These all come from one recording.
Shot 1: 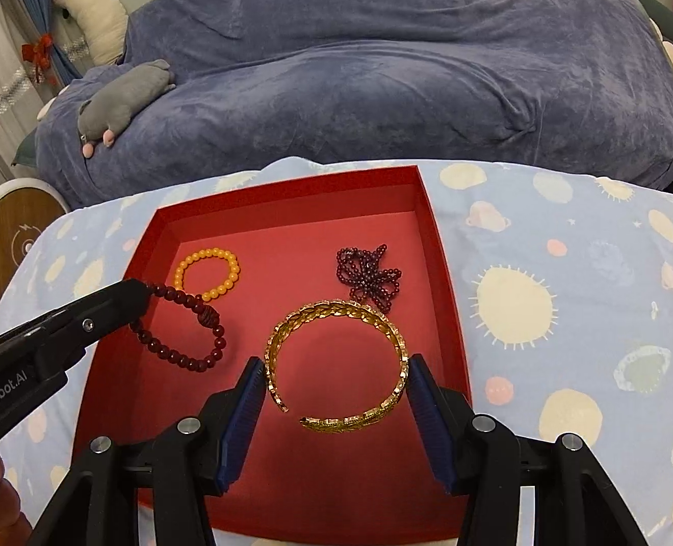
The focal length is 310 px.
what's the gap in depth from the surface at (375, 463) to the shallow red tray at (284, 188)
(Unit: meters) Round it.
0.10
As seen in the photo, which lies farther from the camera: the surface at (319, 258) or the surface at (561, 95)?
surface at (561, 95)
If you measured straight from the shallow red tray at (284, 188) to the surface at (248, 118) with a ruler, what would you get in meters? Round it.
0.56
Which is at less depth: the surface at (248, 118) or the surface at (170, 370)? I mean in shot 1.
surface at (170, 370)
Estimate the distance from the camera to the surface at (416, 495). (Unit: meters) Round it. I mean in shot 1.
0.14
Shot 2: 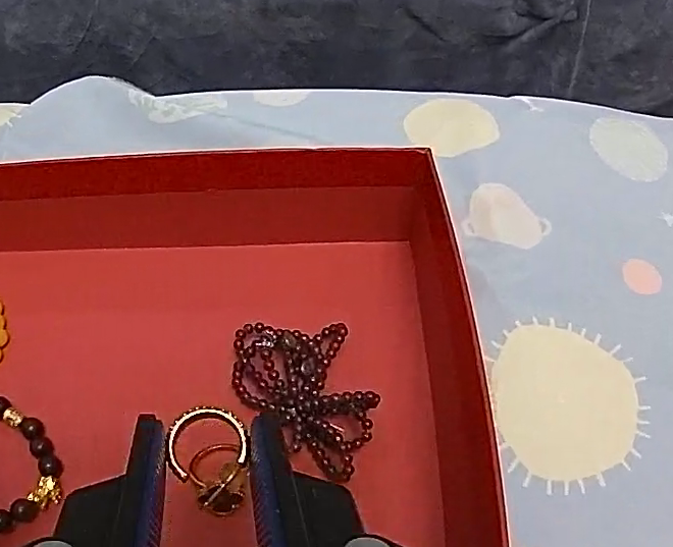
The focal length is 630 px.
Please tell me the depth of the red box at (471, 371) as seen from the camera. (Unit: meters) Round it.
0.17
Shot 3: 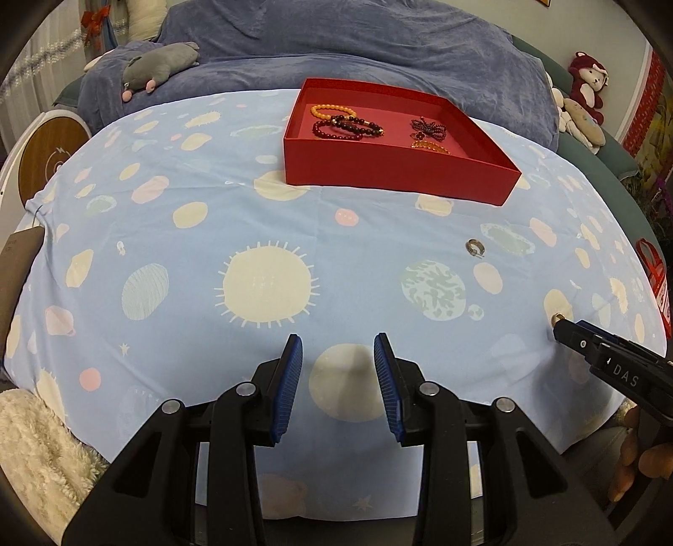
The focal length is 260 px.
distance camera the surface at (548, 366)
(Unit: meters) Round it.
0.14
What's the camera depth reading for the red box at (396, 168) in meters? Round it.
0.21
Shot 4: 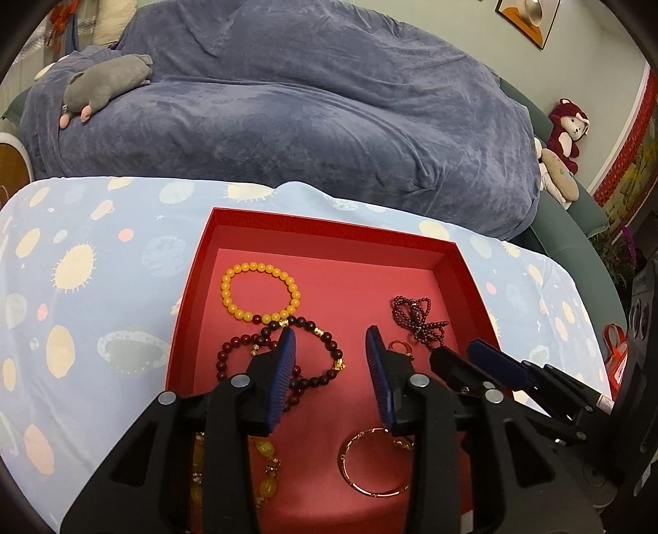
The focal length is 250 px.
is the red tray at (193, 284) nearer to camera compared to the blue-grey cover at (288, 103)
Yes.
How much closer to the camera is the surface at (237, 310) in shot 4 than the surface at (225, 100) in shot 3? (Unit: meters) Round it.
0.18
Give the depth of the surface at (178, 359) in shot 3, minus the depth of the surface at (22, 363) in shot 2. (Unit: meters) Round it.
-0.08
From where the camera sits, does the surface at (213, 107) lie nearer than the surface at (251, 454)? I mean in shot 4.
No.
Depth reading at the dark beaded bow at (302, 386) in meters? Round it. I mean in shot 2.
0.21
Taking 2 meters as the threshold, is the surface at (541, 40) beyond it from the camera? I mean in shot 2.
No.
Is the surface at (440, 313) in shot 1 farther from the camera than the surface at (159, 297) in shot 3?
Yes.
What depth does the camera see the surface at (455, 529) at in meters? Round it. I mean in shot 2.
0.17
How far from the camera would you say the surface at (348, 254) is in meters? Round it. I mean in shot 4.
0.24
